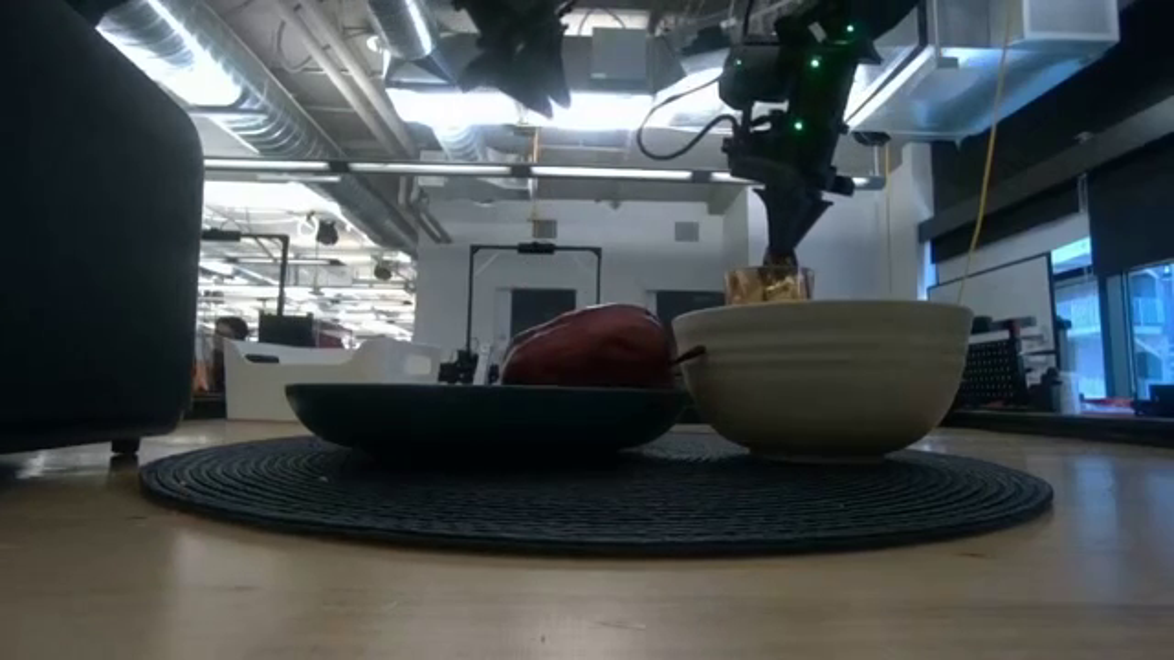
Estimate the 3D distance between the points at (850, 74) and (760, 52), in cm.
9.4
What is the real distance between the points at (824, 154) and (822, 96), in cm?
5.5
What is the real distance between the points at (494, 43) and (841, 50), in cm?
33.7
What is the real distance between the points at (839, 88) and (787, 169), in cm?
10.8
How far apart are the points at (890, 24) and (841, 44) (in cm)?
6.0
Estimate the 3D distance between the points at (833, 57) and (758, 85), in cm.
7.7
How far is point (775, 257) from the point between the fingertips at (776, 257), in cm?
1.0
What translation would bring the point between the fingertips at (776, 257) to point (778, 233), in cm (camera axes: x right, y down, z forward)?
-0.5, -2.2, -2.2
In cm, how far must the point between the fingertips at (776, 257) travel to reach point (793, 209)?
6.2
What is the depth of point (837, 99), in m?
0.577
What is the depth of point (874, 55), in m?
0.555
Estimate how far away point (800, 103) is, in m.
0.589
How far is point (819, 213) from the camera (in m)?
0.632
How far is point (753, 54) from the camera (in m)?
0.618
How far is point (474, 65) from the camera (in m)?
0.633
